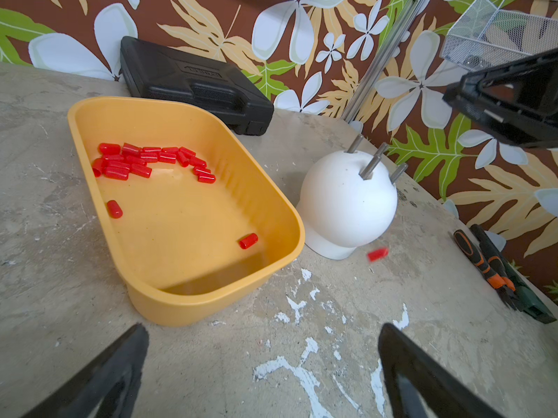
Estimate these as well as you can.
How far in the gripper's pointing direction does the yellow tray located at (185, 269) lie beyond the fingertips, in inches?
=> About 4.4 inches.
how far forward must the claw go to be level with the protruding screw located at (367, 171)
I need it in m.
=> About 0.179 metres.
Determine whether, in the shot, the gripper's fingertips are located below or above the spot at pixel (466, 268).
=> Below.
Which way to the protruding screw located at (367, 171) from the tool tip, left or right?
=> Right.
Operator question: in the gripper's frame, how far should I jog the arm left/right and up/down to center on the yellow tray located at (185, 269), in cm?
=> 7.6 centimetres left, 6.3 centimetres down.
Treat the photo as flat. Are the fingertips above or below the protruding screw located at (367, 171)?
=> Below.
